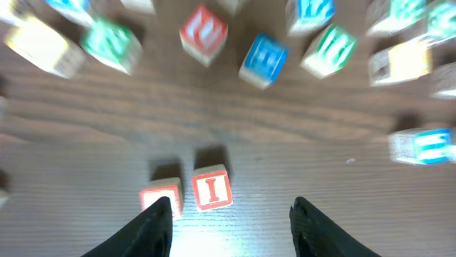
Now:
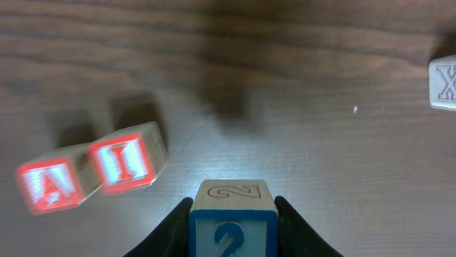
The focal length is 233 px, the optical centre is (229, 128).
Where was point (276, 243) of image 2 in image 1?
on the gripper
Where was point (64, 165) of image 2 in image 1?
[173, 191]
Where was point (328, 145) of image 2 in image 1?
[335, 183]
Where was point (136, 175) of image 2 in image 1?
[221, 200]
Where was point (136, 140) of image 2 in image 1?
[223, 176]
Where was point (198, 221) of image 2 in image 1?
moved
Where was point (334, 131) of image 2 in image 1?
[338, 174]
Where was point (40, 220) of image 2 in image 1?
hidden
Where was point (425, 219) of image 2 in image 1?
[399, 237]
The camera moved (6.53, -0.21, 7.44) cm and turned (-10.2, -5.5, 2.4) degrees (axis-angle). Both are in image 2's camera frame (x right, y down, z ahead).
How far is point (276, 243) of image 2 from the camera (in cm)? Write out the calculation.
Match in image 1: it moves with the camera, so can't triangulate
Depth ≈ 6.7 cm
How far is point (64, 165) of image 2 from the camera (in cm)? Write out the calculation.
Match in image 1: (173, 191)
Lens distortion: small
Without the rotation = (173, 191) rotated by (10.2, 5.5, -2.4) degrees = (199, 149)
Disparity in x = 199 - 64 = 135 px
Pixels from centre = 199 - 229 = -30 px
Depth = (focal length × move right - pixels from centre × move ahead) / disparity = (233 × 6.53 - (-30) × 7.44) / 135 = (1521.49 - (-223.2)) / 135 = 1744.69 / 135 = 12.9 cm
